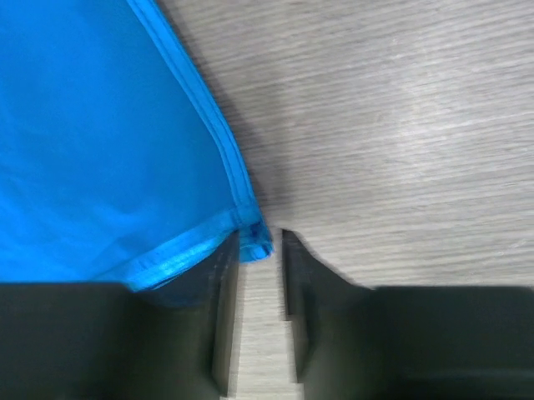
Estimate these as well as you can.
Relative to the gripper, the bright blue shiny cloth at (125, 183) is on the left.
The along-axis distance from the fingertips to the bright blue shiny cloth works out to 2.6 centimeters.
